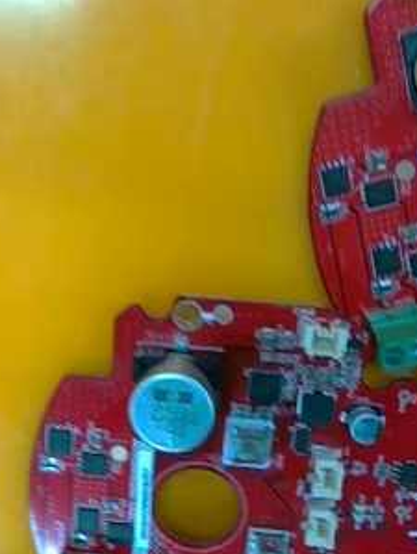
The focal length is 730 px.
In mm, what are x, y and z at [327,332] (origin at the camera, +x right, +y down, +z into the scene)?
(23, 11, 144)

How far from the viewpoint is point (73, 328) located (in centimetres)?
15.0

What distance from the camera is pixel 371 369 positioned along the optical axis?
0.497ft

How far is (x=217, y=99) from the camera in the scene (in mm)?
146

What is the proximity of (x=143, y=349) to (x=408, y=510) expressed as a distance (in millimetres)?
65

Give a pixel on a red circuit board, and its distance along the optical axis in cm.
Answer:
(295,530), 15.4 cm

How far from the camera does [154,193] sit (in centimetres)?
14.8

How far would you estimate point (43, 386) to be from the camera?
0.152m

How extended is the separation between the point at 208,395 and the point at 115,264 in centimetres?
3.5

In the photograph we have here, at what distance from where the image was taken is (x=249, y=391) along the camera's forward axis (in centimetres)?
14.8

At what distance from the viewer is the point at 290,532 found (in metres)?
0.154

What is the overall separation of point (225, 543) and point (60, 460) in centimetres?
4.0

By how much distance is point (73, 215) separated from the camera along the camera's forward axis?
14.6 cm

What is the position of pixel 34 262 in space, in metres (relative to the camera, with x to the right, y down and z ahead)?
(-0.036, -0.003, 0.147)

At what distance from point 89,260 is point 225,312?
0.029m
